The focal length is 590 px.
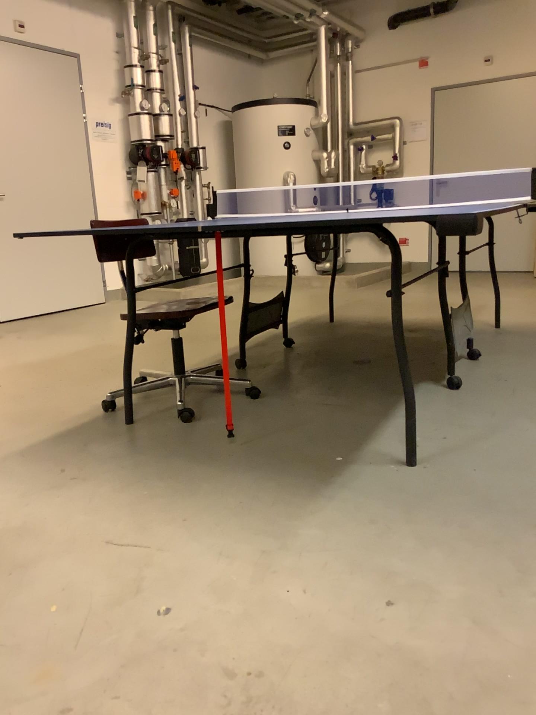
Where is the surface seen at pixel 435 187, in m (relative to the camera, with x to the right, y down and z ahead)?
(0.74, -0.71, 2.61)

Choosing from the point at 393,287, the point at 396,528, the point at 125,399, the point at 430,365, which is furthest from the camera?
the point at 430,365

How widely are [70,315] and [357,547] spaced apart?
411 cm

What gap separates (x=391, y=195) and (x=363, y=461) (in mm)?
1273

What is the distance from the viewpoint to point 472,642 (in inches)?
41.9

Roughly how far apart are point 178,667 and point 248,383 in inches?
69.3

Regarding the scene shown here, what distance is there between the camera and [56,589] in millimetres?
1275

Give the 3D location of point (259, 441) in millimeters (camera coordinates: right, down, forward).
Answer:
(-25, 320, 2068)

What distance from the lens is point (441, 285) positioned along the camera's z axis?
2.53 m

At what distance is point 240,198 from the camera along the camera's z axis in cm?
319

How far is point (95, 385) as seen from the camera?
2879 millimetres

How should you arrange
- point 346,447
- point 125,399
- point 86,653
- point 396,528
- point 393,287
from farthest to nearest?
point 125,399, point 346,447, point 393,287, point 396,528, point 86,653

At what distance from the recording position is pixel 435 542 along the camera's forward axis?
139 cm

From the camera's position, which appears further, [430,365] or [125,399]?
[430,365]

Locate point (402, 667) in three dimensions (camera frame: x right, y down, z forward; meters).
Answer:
(0.23, 0.55, 1.02)

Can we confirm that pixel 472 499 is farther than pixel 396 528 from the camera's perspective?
Yes

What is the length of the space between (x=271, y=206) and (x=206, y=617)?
2.26 meters

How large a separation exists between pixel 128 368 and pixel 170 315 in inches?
11.3

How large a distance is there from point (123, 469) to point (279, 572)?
2.53 ft

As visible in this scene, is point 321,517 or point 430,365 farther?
point 430,365

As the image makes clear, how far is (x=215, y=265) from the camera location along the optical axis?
98.5 inches

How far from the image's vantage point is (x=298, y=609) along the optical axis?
1.18 metres

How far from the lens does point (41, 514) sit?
5.32 feet
